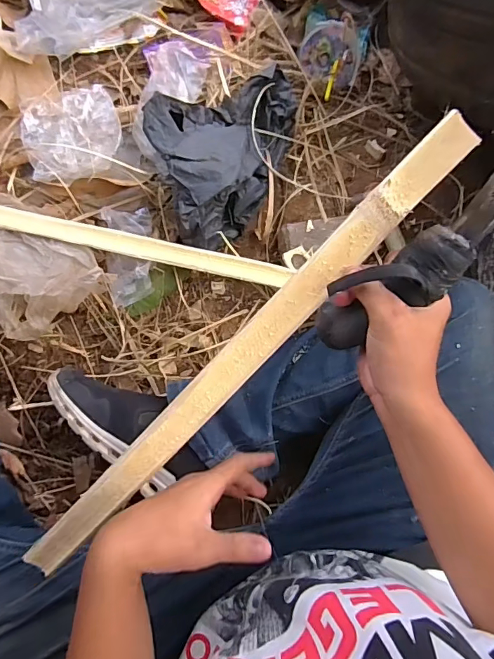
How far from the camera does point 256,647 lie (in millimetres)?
370

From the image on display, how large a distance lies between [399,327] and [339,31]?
0.543 m

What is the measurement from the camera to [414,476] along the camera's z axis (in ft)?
1.166

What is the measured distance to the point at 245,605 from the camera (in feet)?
1.343

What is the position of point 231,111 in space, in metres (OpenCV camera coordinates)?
(-0.021, -0.311, 0.632)

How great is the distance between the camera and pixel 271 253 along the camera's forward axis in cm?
65.7

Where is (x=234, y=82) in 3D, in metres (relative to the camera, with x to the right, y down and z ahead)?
(-0.019, -0.369, 0.661)

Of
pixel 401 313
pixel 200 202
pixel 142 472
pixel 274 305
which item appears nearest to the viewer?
pixel 401 313

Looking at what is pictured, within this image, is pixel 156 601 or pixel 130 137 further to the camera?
pixel 130 137

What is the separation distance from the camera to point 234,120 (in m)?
0.632

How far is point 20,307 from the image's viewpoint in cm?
59.5

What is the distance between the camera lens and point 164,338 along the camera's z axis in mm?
641

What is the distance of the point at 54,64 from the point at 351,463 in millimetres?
729

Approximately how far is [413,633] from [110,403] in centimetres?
40.6

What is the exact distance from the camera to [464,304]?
50.1 centimetres

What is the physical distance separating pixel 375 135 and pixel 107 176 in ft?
1.330

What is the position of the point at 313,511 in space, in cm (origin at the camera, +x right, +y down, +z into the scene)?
(7.5, 20.7, 51.6)

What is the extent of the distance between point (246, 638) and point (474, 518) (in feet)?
0.689

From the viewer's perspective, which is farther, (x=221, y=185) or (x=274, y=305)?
(x=221, y=185)

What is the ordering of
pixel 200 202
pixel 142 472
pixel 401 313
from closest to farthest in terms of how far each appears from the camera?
pixel 401 313, pixel 142 472, pixel 200 202

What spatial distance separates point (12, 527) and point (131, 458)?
23.0cm

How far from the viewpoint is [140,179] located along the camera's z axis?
63.2 centimetres

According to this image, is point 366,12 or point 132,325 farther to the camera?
point 366,12
